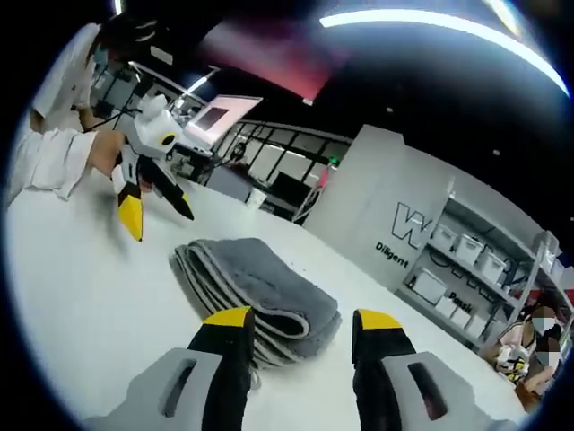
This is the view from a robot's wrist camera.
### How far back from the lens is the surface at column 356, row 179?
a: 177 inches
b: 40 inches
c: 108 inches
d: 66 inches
c

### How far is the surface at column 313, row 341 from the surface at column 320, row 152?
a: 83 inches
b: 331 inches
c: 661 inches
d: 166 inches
d

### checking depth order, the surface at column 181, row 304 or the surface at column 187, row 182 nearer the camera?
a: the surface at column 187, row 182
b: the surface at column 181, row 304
b

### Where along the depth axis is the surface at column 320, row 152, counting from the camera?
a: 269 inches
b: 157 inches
b

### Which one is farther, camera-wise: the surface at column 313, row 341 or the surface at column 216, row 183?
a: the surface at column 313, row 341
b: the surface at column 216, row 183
b

